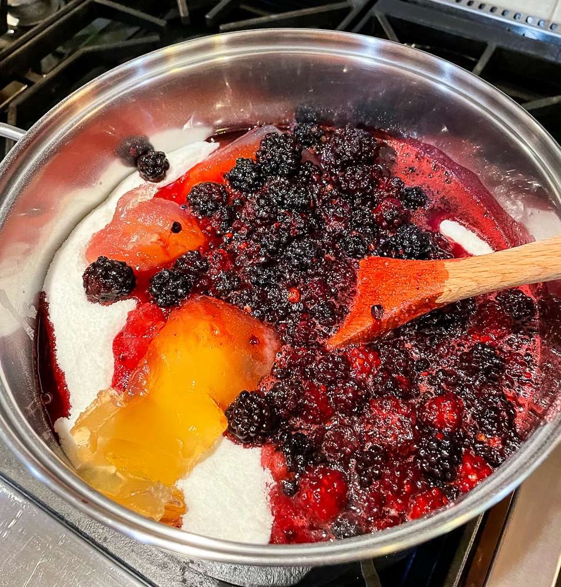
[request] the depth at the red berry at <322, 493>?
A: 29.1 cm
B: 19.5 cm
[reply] A
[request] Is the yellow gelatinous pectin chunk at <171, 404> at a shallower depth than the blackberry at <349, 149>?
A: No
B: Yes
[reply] B
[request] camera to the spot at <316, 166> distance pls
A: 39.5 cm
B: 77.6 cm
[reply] A
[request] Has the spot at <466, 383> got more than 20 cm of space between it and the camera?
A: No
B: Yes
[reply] B
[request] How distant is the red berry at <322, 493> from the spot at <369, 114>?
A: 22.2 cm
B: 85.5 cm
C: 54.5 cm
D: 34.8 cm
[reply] A
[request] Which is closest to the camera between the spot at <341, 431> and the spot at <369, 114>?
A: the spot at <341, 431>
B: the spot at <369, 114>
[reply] A
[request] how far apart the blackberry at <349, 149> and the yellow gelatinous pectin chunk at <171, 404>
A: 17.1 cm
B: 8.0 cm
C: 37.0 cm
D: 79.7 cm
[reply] A
